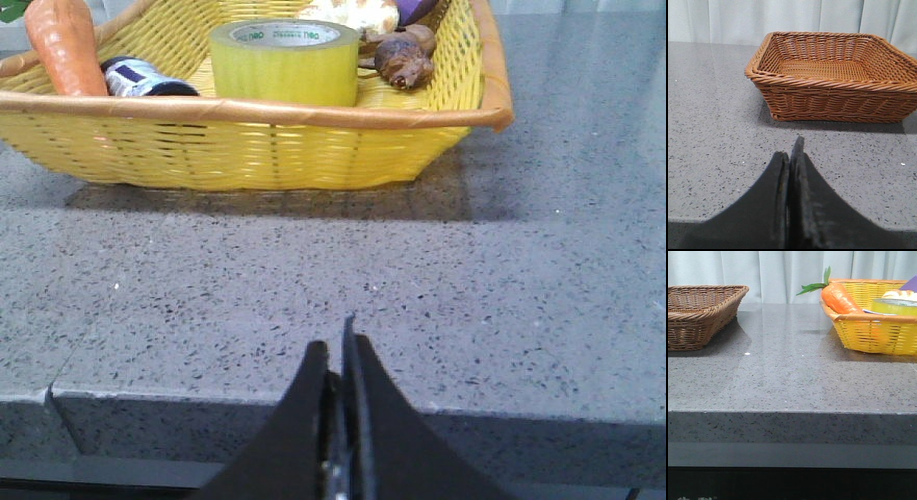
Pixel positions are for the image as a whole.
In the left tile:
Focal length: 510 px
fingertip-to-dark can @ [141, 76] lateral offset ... 11.7 centimetres to the left
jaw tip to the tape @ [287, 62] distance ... 27.2 centimetres
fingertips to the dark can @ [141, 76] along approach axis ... 22.5 centimetres
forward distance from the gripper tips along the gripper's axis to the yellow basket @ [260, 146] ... 15.3 centimetres
